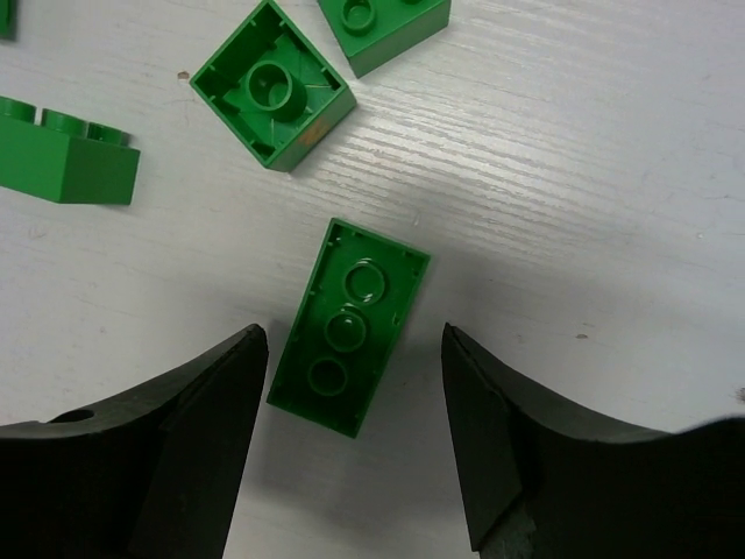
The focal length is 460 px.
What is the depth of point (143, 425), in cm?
7.0
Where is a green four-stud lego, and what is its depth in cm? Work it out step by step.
Pixel: (65, 160)
Edge pixels: (51, 199), (74, 118)
Size in pixels = √((74 − 51)² + (199 − 118)²) = 84 px
Real size ≈ 2.4 cm
Distance from the camera = focal length × real size / size in pixels = 460 × 2.4 / 84 = 13.1 cm
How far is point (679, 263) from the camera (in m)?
0.139
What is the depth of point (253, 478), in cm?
16.7
